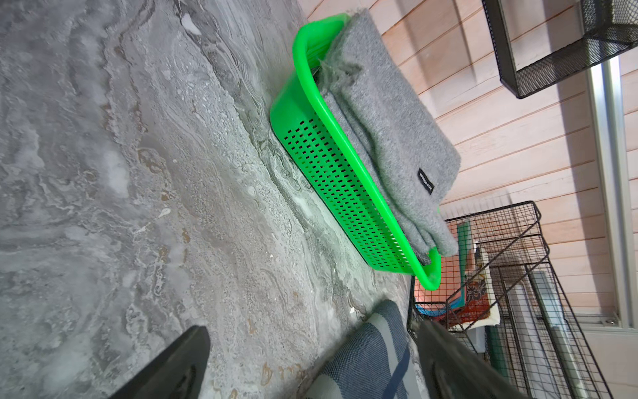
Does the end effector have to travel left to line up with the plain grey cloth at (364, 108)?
nope
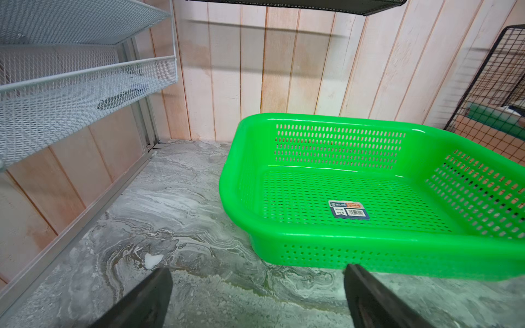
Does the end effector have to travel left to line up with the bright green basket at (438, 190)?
nope
